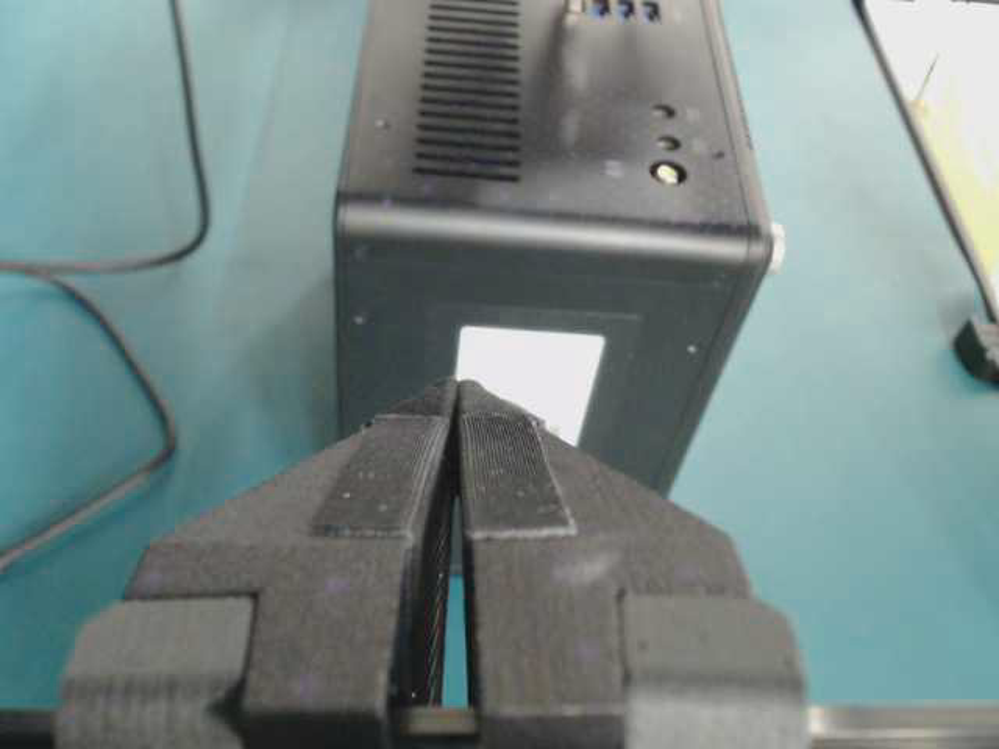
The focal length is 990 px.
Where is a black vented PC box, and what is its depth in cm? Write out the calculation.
Pixel: (556, 237)
Endpoints: (336, 244), (773, 244)
Size in pixels = 773 - 336 = 437 px
Physical size: about 11.8 cm
Depth = focal length * physical size / size in pixels = 990 * 11.8 / 437 = 26.7 cm
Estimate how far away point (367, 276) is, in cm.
27.3
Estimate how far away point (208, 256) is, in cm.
51.5
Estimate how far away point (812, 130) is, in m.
0.634
